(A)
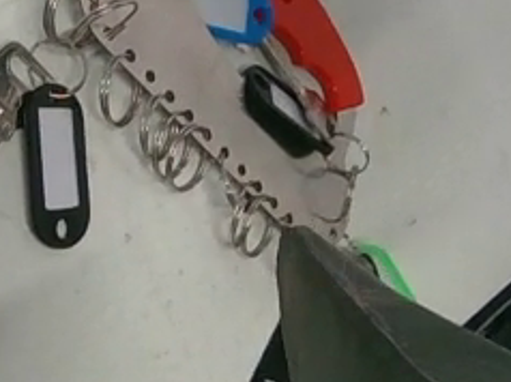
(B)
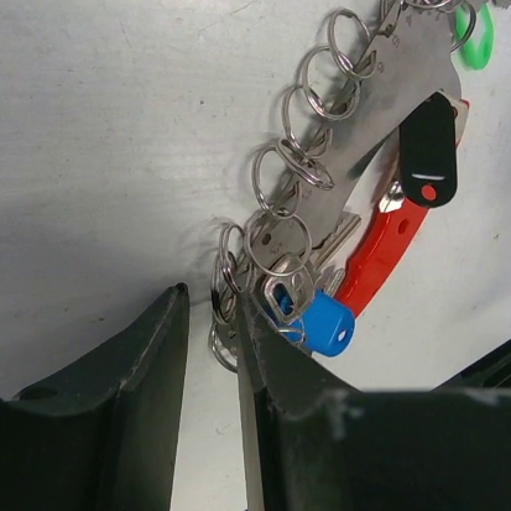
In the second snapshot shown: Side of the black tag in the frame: right.
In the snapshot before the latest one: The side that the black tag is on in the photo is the left.
